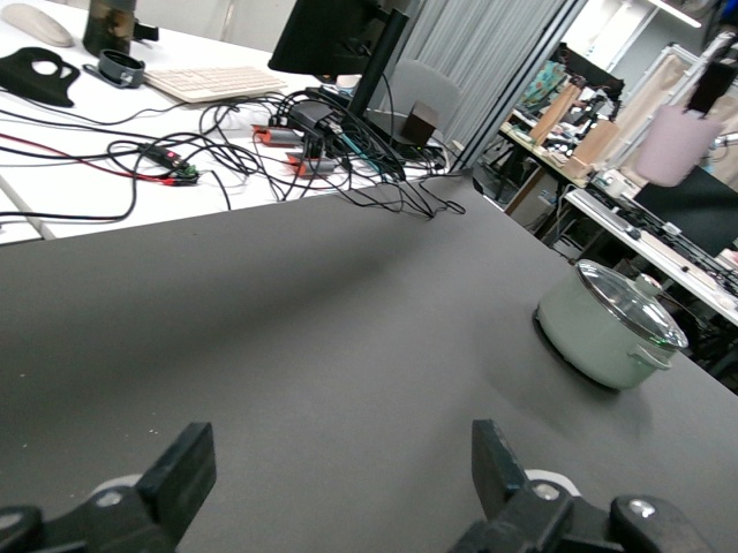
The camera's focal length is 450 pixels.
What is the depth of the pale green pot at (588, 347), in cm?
83.6
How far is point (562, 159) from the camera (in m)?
2.588
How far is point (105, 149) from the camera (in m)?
0.645
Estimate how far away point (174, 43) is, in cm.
110.2
